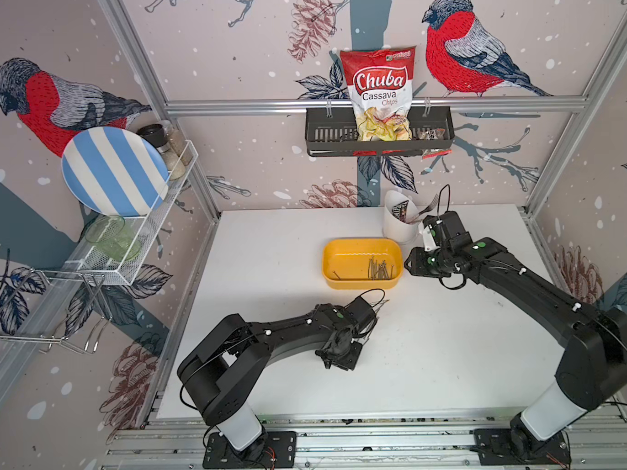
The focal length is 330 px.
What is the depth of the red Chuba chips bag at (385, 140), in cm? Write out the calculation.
Physical span ≈ 14.0 cm
Endpoints: (359, 141), (411, 139)
Span in the image = √((411 - 359)² + (141 - 139)²) = 52 px
Distance from the camera = focal length · physical span / span in the image = 330 · 14.0 / 52 = 88.8 cm
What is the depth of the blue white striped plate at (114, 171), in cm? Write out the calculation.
Physical span ≈ 20.9 cm
Endpoints: (114, 125), (114, 217)
Span in the image = 217 - 125 = 92 px
Distance from the camera = focal length · physical span / span in the image = 330 · 20.9 / 92 = 75.0 cm
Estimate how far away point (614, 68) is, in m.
0.85
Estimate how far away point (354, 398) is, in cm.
84.7
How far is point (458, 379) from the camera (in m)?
0.85
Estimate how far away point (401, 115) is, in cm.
87.8
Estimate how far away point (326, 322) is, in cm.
62.5
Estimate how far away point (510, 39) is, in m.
0.85
